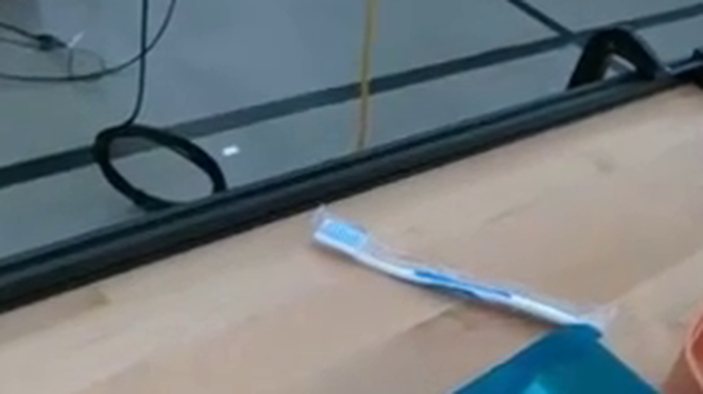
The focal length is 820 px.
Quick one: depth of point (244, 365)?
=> I'd say 41.8 centimetres.
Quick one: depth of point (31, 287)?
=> I'd say 41.9 centimetres.
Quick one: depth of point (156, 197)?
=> I'd say 178.6 centimetres.
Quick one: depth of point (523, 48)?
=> I'd say 288.6 centimetres.
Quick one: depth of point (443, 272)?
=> I'd say 50.4 centimetres.
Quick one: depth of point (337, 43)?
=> I'd say 260.4 centimetres.
